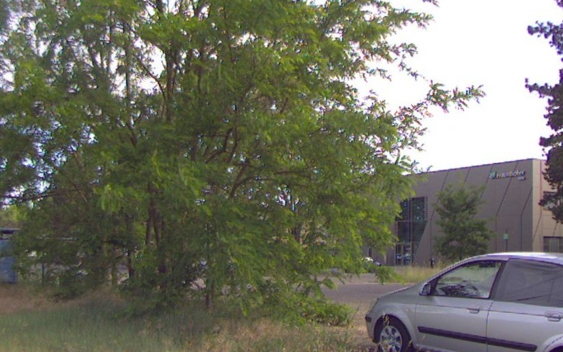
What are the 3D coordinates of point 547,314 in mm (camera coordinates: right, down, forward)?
(2751, 1383, 7136)

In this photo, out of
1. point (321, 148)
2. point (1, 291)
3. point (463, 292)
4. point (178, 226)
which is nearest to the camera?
point (463, 292)

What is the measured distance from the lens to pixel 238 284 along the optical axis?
8.22 metres

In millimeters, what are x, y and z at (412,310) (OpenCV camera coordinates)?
(1661, 1652, 8600)

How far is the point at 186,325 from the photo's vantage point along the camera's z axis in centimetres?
962

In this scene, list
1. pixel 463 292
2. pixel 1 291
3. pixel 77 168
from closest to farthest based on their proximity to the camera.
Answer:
1. pixel 463 292
2. pixel 1 291
3. pixel 77 168

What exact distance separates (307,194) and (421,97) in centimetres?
273

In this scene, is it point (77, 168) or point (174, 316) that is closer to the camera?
point (174, 316)

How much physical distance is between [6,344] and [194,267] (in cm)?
328

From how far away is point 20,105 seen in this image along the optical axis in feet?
30.2

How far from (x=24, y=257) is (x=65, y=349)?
8293 mm

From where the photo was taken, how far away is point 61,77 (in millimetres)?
11794

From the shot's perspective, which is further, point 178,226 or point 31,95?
point 178,226

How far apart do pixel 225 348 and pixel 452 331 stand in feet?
9.28

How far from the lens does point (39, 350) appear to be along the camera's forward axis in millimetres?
8121

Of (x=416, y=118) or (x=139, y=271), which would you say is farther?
(x=416, y=118)

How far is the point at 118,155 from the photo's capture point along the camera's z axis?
410 inches

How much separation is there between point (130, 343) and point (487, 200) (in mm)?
63288

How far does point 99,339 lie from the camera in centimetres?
860

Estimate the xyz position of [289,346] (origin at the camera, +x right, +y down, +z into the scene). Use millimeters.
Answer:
(98, 2036, 8263)

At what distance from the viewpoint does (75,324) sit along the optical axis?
9.60 metres

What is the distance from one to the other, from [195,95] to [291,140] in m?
2.08

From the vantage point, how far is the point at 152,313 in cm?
985
